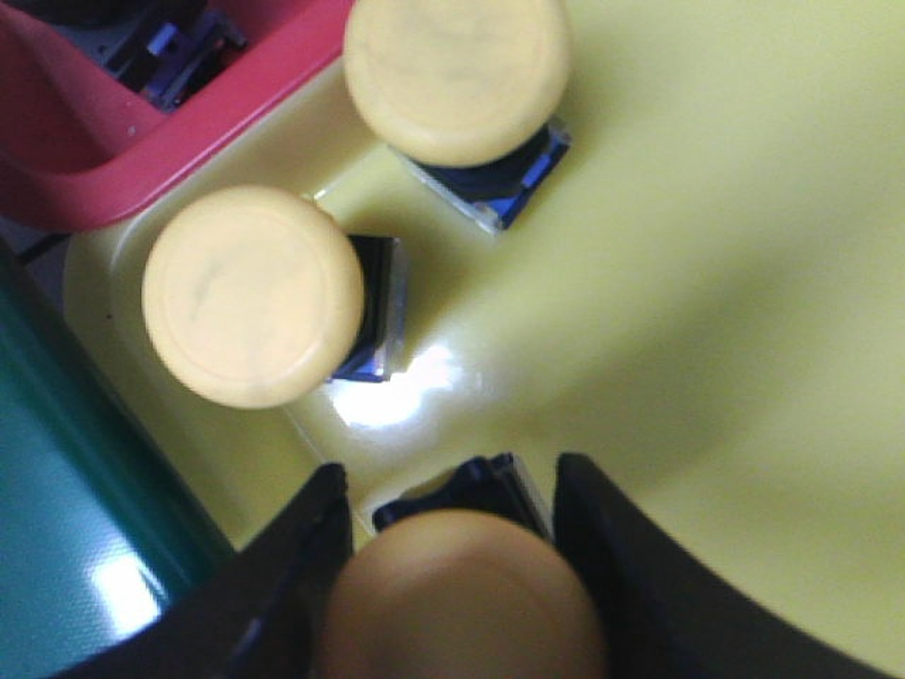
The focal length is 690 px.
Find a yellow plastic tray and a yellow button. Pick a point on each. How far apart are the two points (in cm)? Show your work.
Yellow plastic tray: pixel (686, 317), depth ~ 18.5 cm
Yellow button: pixel (252, 293), depth ~ 11.9 cm
Difference across the image ~ 9.7 cm
Depth difference = 18.5 - 11.9 = 6.6 cm
Distance = sqrt(difference across the image**2 + depth difference**2) = sqrt(9.7**2 + 6.6**2) = 11.7 cm
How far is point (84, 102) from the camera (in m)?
0.20
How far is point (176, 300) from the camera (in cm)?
12.0
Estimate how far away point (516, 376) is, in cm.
18.9
